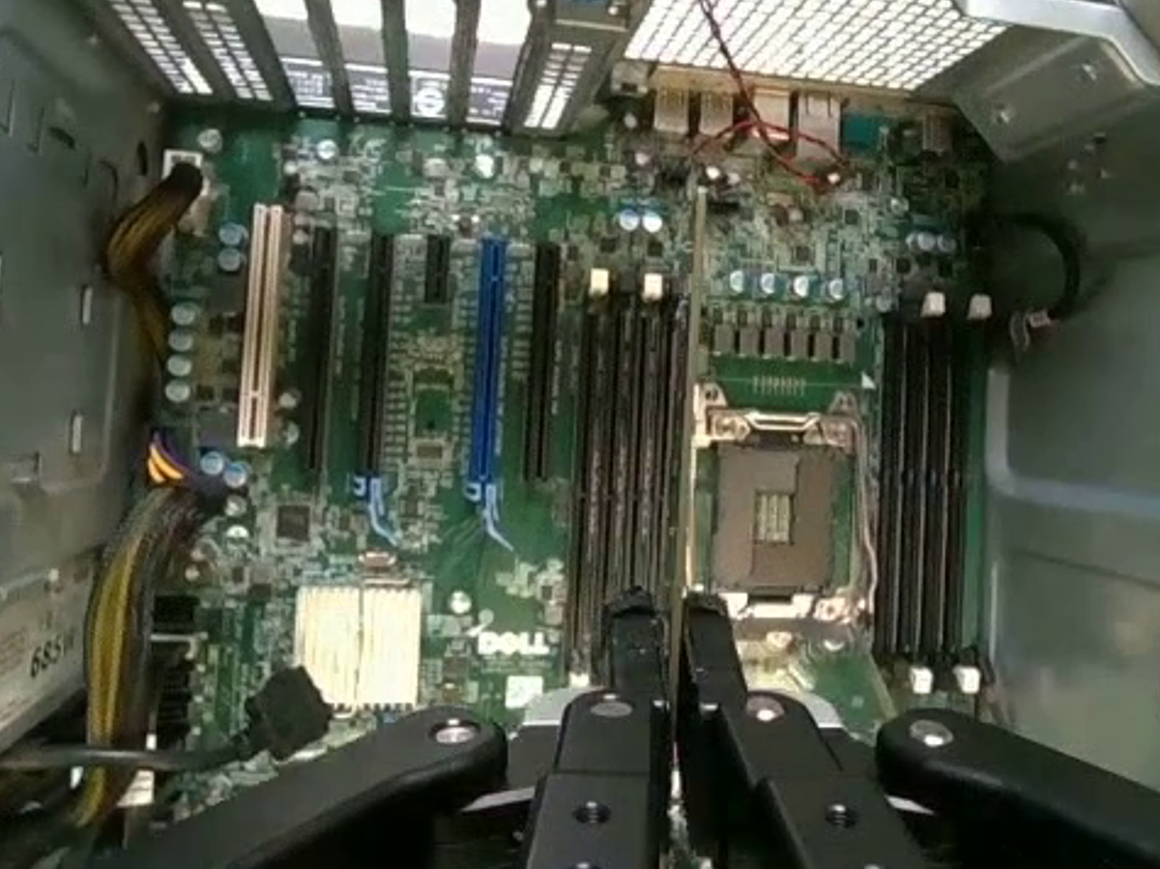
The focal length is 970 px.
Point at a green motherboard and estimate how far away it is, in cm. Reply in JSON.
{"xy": [448, 340], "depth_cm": 36.2}
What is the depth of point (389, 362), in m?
0.357
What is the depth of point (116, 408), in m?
0.316
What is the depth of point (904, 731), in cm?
10.5
